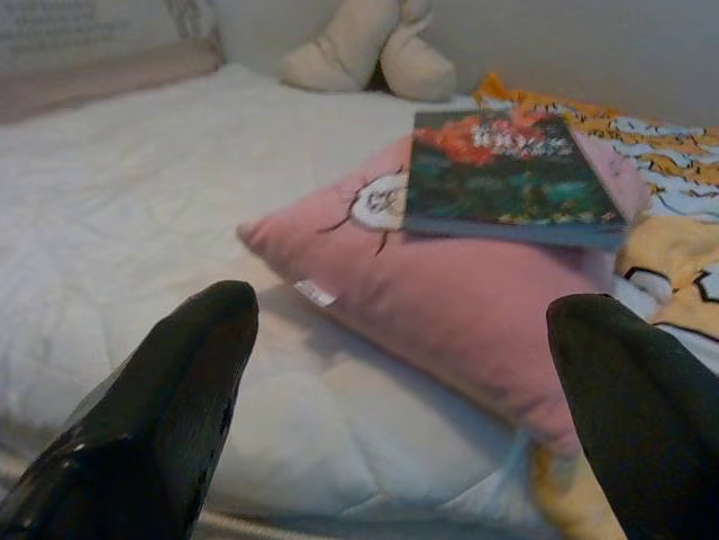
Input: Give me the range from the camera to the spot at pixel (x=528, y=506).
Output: I'd estimate 11.8 inches.
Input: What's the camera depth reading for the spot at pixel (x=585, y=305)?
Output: About 3.6 inches.
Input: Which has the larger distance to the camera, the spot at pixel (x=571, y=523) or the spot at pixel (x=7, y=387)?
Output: The spot at pixel (x=7, y=387) is more distant.
